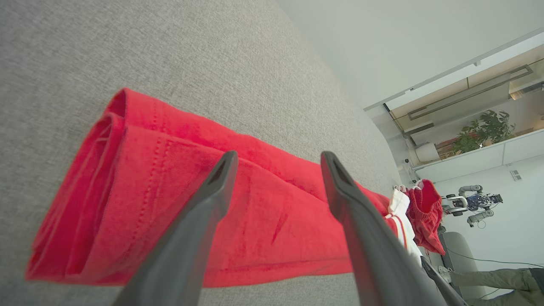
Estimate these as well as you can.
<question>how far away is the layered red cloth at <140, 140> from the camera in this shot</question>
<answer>around 8.7 cm</answer>
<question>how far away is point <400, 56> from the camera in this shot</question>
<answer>around 72.6 cm</answer>
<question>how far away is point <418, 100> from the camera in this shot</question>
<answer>around 308.3 cm</answer>
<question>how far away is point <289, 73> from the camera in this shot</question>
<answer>around 25.4 cm</answer>
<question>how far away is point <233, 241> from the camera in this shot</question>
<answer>around 12.6 cm</answer>
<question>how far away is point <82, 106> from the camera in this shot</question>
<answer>around 10.0 cm</answer>
